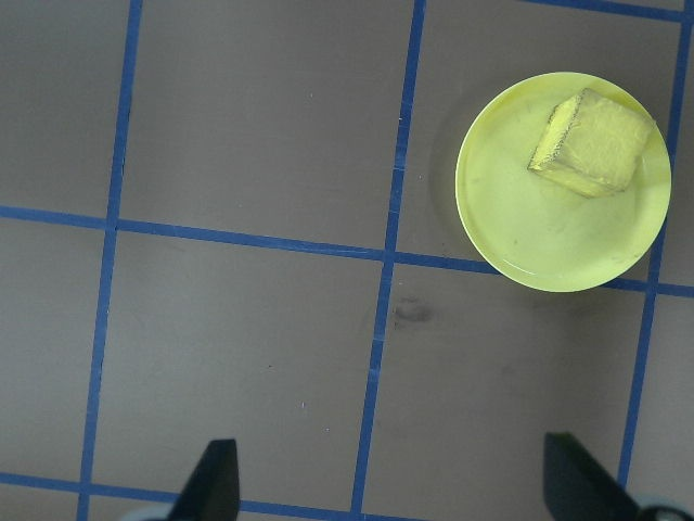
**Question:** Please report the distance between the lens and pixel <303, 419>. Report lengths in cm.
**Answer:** 44

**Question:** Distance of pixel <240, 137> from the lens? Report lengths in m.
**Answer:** 0.43

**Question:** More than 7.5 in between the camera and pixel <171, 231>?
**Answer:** yes

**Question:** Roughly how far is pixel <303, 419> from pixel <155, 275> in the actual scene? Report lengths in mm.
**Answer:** 181

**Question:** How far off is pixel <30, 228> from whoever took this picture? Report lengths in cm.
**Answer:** 43

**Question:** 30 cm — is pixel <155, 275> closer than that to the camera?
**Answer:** no

